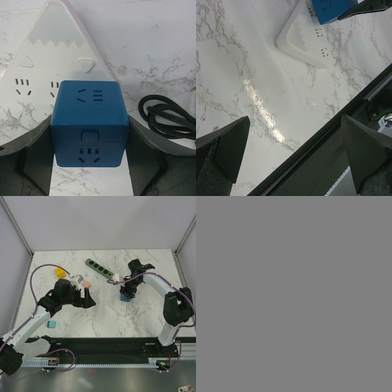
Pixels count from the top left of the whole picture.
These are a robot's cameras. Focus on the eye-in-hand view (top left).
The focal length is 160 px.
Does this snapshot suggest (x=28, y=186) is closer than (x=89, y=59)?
Yes

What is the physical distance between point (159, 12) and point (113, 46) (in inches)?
2.62

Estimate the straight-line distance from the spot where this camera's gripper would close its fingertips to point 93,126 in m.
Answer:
0.032

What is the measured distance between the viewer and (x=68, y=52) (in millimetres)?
166

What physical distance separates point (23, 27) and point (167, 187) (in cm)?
21.7

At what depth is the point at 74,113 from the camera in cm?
12.3

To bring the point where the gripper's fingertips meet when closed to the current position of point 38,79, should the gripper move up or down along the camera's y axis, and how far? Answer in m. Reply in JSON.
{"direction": "up", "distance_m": 0.042}

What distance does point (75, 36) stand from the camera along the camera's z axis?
15.9cm

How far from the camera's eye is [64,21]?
0.499 feet

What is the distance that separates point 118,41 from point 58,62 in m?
0.082

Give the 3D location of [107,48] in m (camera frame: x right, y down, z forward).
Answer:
(0.013, -0.063, 0.206)

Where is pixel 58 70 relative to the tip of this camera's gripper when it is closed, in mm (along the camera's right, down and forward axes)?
(-37, -51, 27)

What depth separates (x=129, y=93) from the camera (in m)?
0.227

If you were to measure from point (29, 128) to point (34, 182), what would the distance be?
0.560 feet

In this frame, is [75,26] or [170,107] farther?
[170,107]

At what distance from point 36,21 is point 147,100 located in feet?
0.525

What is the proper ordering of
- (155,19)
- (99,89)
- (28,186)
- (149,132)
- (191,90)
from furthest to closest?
(191,90) > (155,19) > (99,89) > (149,132) > (28,186)

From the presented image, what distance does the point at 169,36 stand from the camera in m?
0.202

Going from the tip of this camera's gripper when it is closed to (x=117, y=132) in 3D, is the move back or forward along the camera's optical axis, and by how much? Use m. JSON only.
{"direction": "back", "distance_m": 0.027}

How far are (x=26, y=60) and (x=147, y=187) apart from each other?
0.534 ft

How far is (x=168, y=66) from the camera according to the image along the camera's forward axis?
0.215 m

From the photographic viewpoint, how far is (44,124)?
0.121 metres

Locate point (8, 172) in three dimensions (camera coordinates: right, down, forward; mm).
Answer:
(-36, 30, 62)

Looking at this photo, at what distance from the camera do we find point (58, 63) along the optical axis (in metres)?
0.172

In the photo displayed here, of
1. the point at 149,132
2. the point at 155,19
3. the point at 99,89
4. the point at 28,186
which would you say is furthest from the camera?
the point at 155,19

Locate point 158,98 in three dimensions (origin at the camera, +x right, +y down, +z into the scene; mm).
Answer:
(81, 0, 215)

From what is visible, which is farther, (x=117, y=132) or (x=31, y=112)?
(x=31, y=112)
